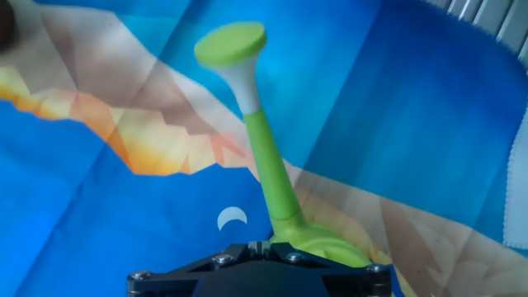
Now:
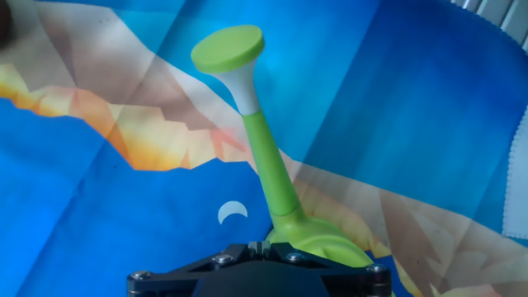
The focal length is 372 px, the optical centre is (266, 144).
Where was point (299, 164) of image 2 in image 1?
[300, 170]
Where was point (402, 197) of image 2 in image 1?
[402, 205]
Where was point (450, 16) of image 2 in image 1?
[448, 27]
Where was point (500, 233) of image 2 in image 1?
[501, 243]
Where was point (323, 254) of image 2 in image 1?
[323, 254]
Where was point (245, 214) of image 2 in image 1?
[245, 221]
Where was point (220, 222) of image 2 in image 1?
[219, 228]
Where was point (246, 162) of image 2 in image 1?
[246, 168]
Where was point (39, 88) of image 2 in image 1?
[40, 91]
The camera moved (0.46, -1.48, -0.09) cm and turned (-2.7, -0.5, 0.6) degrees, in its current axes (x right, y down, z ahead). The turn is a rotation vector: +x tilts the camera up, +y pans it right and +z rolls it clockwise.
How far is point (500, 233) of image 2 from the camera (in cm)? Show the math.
Match in image 1: (501, 243)
Lens distortion: small
Without the rotation = (501, 243) rotated by (2.7, 0.5, -0.6) degrees = (504, 222)
Parallax in y = 222 - 233 = -11 px
Pixels from centre = 222 - 144 = 78 px
Depth = (focal length * move down - pixels from centre * move ahead) / parallax = (372 * (-1.48) - 78 * (-0.09)) / (-11) = (-550.56 - (-7.02)) / (-11) = -543.54 / (-11) = 49.4 cm
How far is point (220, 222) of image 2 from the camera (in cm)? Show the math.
Match in image 1: (219, 228)
Lens distortion: small
Without the rotation = (219, 228) rotated by (2.7, 0.5, -0.6) degrees = (224, 210)
Parallax in y = 210 - 222 = -12 px
Pixels from centre = 210 - 144 = 66 px
Depth = (focal length * move down - pixels from centre * move ahead) / parallax = (372 * (-1.48) - 66 * (-0.09)) / (-12) = (-550.56 - (-5.94)) / (-12) = -544.62 / (-12) = 45.4 cm
